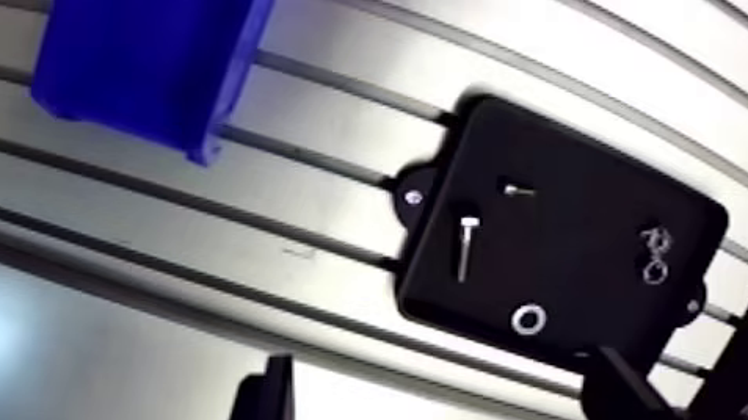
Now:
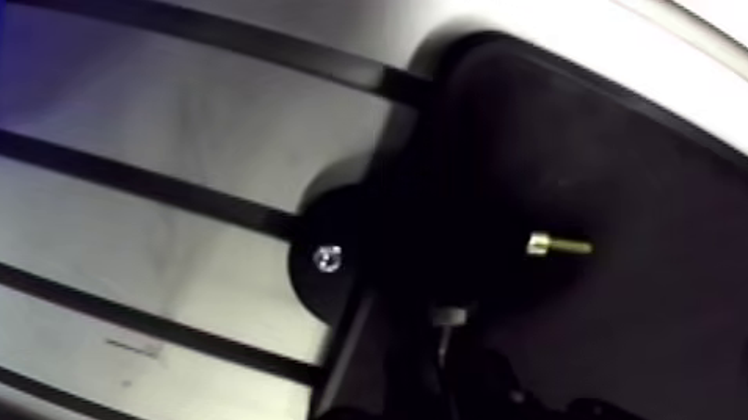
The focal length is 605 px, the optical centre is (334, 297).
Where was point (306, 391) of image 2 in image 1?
[392, 275]
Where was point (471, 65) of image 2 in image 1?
[479, 110]
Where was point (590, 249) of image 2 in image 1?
[534, 193]
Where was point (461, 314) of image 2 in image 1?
[476, 220]
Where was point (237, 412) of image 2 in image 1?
[353, 292]
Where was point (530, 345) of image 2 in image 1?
[509, 245]
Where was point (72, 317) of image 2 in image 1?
[263, 236]
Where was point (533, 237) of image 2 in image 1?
[507, 187]
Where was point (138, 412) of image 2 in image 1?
[292, 296]
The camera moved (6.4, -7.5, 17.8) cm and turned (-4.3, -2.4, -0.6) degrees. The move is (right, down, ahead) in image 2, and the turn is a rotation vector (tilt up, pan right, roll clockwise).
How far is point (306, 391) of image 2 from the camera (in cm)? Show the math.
Match in image 1: (392, 275)
Lens distortion: small
With the camera's turn undone = (392, 275) rotated by (4.3, 2.4, 0.6) degrees = (419, 230)
Shift in y = 230 − 391 = -161 px
Pixels from centre = 230 − 297 = -67 px
Depth = (focal length × move down − pixels from centre × move ahead) ÷ shift = (605 × (-7.5) − (-67) × 17.8) ÷ (-161) = (-4537.5 − (-1192.6)) ÷ (-161) = -3344.9 ÷ (-161) = 20.8 cm
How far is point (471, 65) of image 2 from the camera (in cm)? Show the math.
Match in image 1: (479, 110)
Lens distortion: too large to triangulate
Depth ≈ 13.7 cm
